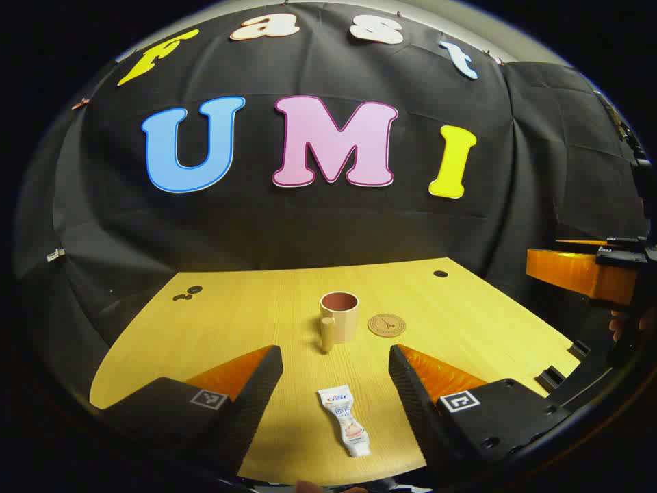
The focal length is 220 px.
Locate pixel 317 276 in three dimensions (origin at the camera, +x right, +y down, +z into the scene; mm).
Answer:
(-35, 109, 698)

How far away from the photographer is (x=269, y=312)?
503mm

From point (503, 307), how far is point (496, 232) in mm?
502

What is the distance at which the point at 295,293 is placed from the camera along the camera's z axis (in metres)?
0.595

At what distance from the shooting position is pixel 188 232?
1.992 ft

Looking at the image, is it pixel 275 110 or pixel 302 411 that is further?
pixel 275 110

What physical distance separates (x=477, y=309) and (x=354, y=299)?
0.388 metres

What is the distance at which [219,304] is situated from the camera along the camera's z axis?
517 mm

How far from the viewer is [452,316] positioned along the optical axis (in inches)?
18.82

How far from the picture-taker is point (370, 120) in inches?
20.87

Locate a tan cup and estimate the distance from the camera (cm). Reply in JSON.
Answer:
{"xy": [339, 317], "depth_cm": 38.7}

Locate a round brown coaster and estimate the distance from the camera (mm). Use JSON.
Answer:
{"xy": [385, 325], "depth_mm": 464}

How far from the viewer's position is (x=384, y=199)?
26.24 inches

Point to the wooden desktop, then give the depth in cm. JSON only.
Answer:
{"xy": [230, 322], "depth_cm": 45.3}

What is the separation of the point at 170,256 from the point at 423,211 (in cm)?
91.6

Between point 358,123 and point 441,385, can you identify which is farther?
point 358,123

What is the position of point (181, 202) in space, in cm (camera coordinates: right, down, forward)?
(-45.3, -15.6, 55.0)

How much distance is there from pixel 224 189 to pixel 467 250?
0.977 metres

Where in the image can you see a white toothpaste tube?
[345,420]

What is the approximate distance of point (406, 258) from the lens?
802 millimetres
